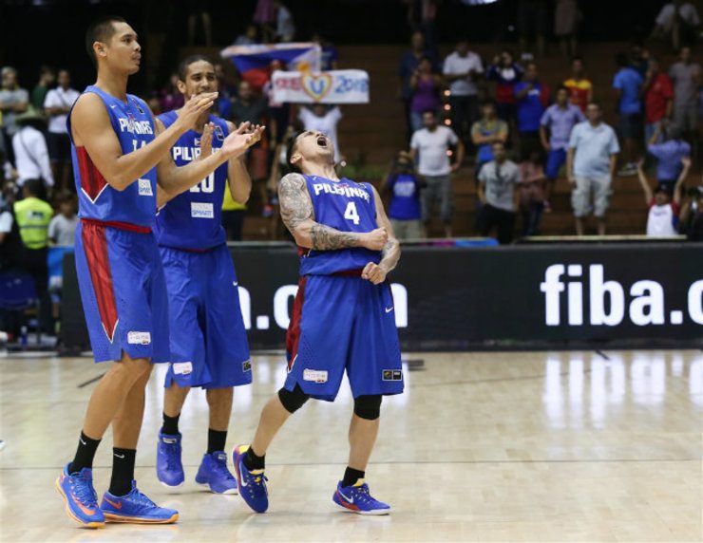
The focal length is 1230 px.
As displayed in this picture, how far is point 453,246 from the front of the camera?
14.8 m

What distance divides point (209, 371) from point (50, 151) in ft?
46.9

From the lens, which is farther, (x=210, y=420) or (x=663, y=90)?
(x=663, y=90)

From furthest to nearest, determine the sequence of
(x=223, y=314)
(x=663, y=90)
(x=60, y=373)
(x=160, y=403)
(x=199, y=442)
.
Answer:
(x=663, y=90) → (x=60, y=373) → (x=160, y=403) → (x=199, y=442) → (x=223, y=314)

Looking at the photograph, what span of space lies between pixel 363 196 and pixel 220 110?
13.4m

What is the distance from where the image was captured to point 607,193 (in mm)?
18812

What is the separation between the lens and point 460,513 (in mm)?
6363

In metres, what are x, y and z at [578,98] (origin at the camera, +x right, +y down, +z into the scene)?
(3.89, -2.98, 21.14)

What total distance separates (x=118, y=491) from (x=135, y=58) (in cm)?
222

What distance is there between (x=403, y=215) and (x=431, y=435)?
9001 millimetres

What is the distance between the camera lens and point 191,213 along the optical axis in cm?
721

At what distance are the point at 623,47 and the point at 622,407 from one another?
16925 millimetres

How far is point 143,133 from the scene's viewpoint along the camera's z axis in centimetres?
641

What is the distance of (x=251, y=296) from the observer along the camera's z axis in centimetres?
1440

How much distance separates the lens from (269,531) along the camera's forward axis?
20.0ft

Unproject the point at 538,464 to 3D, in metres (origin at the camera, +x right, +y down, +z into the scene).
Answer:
(1.16, 1.20, 7.63)

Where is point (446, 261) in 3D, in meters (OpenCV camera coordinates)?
(1.11, -0.12, 14.40)

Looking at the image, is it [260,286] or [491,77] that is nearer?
[260,286]

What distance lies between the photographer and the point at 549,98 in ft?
70.4

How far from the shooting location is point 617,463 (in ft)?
25.0

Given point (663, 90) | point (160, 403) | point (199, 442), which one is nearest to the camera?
point (199, 442)

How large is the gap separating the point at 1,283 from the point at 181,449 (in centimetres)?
760

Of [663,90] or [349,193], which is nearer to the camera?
[349,193]
